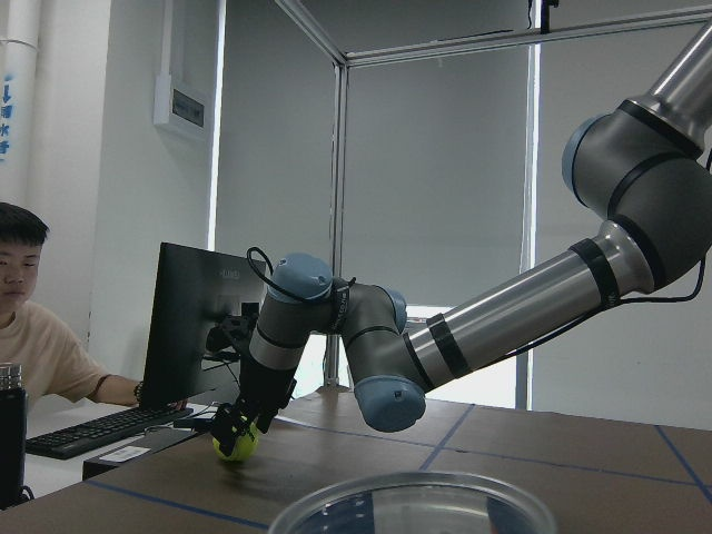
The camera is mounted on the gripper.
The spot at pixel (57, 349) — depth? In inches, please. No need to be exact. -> About 56 in
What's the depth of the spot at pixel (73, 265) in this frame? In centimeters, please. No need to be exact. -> About 215 cm
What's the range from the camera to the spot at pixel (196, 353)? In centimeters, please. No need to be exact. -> About 110 cm
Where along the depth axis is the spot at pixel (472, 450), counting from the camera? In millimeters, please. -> About 903 mm
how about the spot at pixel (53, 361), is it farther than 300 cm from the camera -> No
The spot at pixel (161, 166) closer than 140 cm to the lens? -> No
